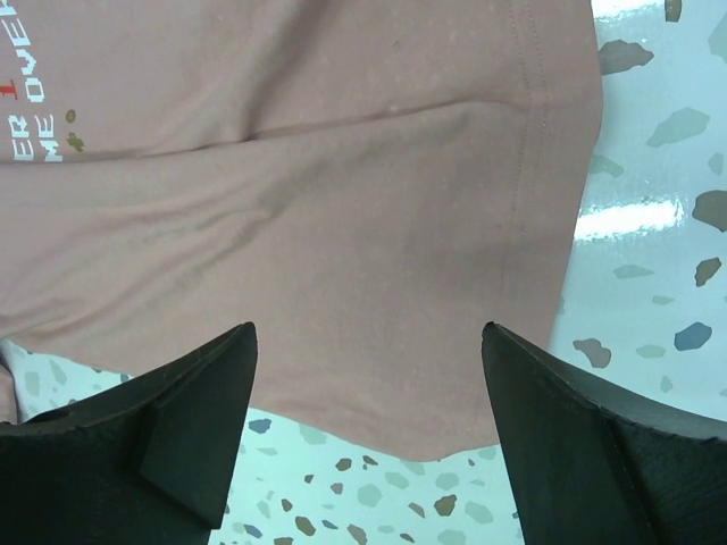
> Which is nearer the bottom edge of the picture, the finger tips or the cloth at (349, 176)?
The finger tips.
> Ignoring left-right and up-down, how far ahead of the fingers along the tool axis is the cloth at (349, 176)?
Approx. 9.4 centimetres.
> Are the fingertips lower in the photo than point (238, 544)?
No.
